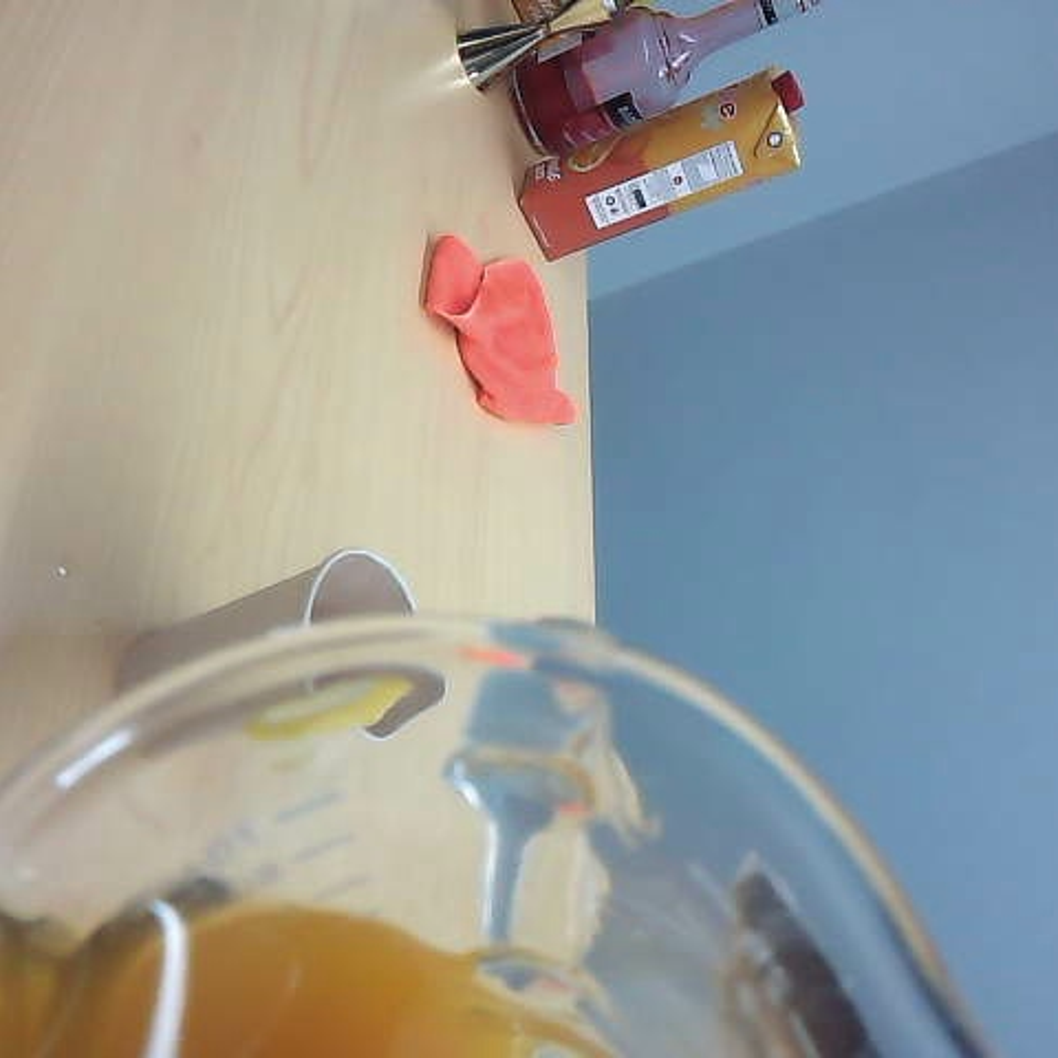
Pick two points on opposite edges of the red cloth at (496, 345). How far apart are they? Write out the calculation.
True size ≈ 12.5 cm
Endpoints: (471, 249), (516, 419)
Size in the image = √((516 − 471)² + (419 − 249)²) = 176 px
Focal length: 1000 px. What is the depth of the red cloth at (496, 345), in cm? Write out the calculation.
Distance = focal length × true size / size in the image = 1000 × 12.5 / 176 = 71.0 cm
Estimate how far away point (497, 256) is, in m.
0.795
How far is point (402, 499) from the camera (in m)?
0.576
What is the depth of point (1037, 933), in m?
1.403
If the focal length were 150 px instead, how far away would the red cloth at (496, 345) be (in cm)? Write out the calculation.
Distance = focal length × true size / size in the image = 150 × 12.5 / 176 = 10.7 cm
